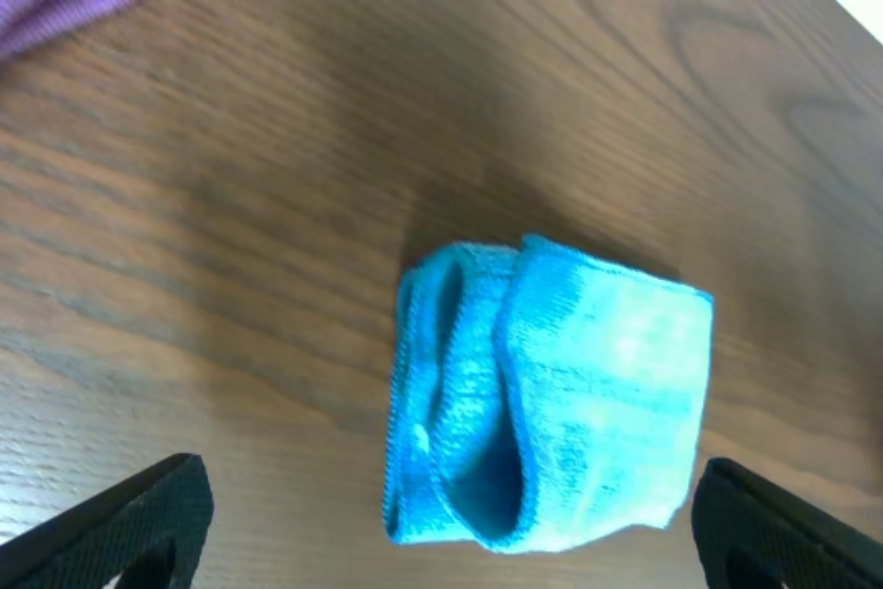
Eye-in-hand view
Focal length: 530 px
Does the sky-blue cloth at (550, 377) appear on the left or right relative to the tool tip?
Relative to the end effector, the sky-blue cloth at (550, 377) falls on the right.

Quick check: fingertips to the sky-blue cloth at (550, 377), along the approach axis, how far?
In the pointing direction, the distance still to close between the jaws and the sky-blue cloth at (550, 377) is 93 mm.

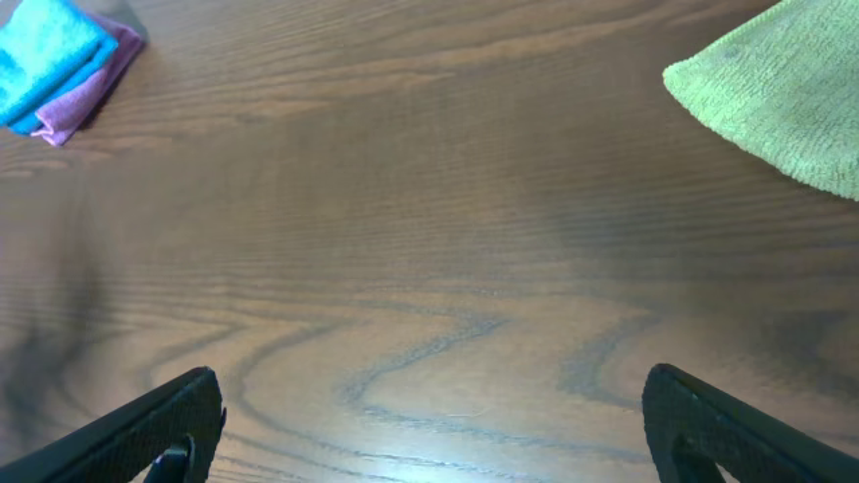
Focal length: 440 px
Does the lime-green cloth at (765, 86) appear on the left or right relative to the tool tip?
Relative to the end effector, the lime-green cloth at (765, 86) falls on the right.

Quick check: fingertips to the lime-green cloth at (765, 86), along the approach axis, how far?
In the pointing direction, the distance still to close between the jaws and the lime-green cloth at (765, 86) is 162 mm.

